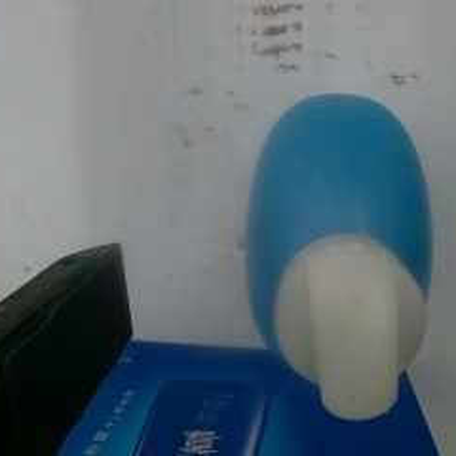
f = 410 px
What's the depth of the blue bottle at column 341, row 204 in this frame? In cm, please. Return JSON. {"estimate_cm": 10}
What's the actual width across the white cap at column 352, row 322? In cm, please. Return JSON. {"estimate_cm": 3}
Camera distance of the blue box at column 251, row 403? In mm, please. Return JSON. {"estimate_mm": 241}
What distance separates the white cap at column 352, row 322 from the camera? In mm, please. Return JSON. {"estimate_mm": 80}
